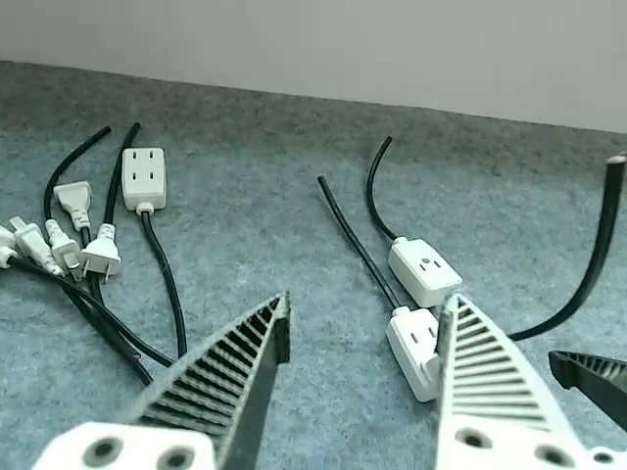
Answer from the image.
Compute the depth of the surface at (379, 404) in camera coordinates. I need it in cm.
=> 25.2 centimeters or so.
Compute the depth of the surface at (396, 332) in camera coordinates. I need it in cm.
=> 26.4 centimeters or so.
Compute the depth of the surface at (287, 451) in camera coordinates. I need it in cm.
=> 22.8 centimeters or so.
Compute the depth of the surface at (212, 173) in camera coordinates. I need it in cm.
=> 36.2 centimeters or so.
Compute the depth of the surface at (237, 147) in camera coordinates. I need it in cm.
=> 38.9 centimeters or so.
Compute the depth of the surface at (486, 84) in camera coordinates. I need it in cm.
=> 45.8 centimeters or so.
